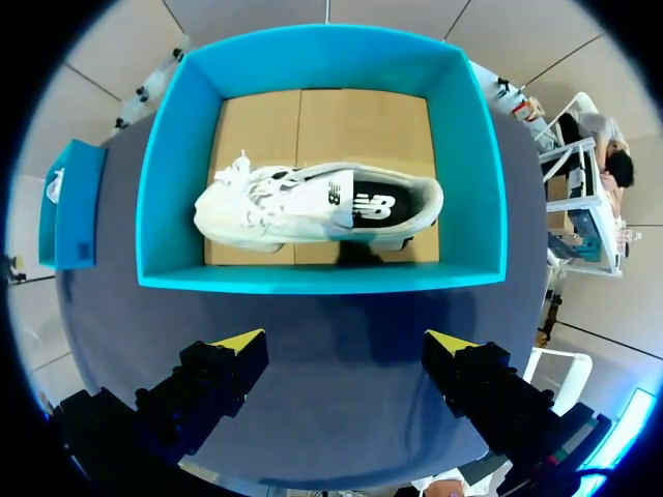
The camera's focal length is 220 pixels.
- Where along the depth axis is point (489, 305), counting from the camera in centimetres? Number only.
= 32.2
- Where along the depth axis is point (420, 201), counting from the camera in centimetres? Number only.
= 21.3
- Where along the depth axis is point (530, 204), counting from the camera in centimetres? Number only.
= 32.1
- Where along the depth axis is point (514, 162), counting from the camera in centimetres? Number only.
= 31.4
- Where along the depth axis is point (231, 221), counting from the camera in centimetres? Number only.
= 21.5
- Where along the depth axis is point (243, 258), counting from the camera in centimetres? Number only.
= 28.5
